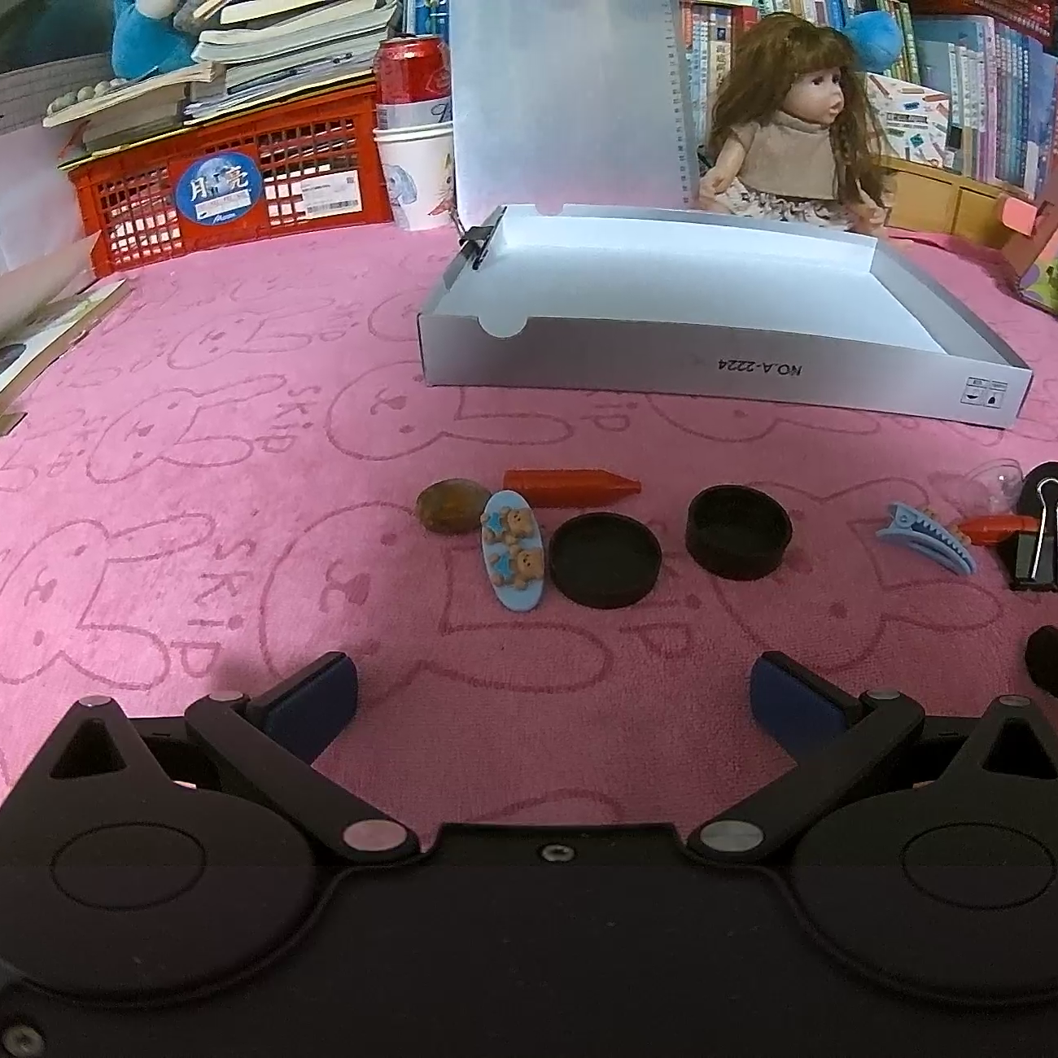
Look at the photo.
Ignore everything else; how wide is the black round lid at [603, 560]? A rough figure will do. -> Around 34 mm, I'd say.
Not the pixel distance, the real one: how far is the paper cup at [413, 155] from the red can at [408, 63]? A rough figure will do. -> Approximately 86 mm.
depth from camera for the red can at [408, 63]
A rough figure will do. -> Roughly 387 mm from the viewpoint.
